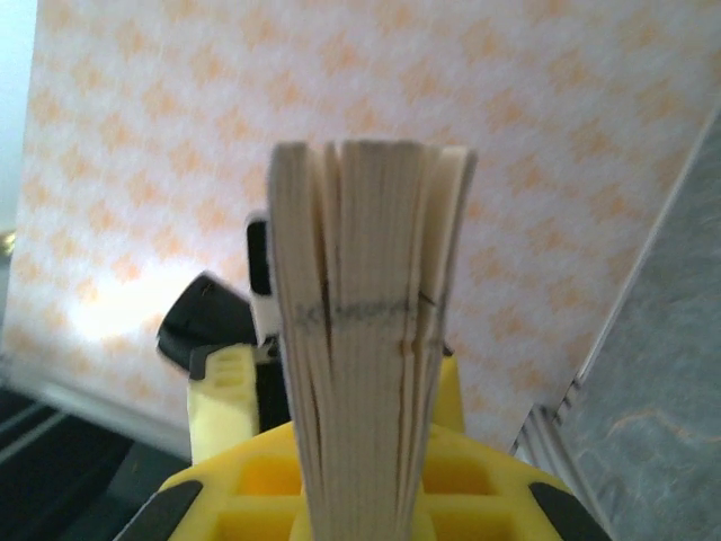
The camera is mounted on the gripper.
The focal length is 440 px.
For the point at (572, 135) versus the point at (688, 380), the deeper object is the point at (572, 135).
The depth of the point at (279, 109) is 64.8 cm.
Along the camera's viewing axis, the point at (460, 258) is 66.1 cm out.
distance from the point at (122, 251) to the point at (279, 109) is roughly 36.3 cm
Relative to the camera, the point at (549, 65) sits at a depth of 58.7 cm.
